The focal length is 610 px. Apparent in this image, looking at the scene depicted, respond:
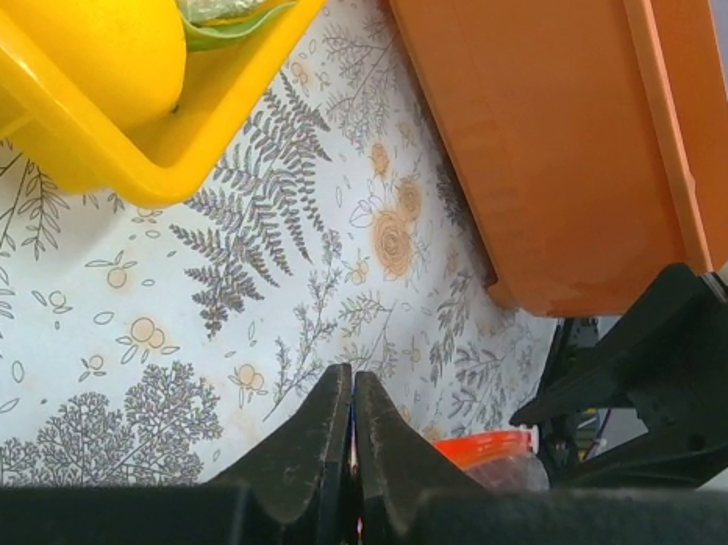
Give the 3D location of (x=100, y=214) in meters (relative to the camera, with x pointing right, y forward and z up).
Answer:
(-0.107, 0.248, 0.023)

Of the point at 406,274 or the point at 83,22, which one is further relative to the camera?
the point at 406,274

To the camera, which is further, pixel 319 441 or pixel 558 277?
pixel 558 277

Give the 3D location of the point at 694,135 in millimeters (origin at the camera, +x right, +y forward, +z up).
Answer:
(314, 588, 130)

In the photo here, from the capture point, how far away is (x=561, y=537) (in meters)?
0.031

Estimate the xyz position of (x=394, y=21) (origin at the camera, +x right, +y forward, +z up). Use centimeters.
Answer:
(2.2, 44.9, 18.0)

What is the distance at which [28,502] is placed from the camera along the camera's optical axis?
1.26 inches

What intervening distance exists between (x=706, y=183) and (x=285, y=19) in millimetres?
484

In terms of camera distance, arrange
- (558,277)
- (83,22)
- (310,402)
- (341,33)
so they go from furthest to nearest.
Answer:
(558,277), (341,33), (83,22), (310,402)

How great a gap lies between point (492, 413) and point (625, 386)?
16.7 centimetres

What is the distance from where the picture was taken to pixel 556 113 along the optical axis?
387mm

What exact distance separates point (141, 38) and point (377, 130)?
22.6 centimetres

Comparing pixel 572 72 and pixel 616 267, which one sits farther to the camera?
pixel 616 267

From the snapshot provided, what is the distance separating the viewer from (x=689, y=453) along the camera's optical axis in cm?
28.4

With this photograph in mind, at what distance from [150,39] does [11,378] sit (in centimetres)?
12.7

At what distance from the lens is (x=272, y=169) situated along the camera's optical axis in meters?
0.330

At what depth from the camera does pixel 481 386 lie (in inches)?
18.92

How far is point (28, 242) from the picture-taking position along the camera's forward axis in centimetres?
22.3

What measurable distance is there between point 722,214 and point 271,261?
1.492ft

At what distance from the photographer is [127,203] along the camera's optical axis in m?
0.258

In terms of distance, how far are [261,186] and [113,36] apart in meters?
0.133

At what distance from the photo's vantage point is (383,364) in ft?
1.257

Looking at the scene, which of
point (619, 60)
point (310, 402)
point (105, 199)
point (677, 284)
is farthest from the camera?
point (619, 60)
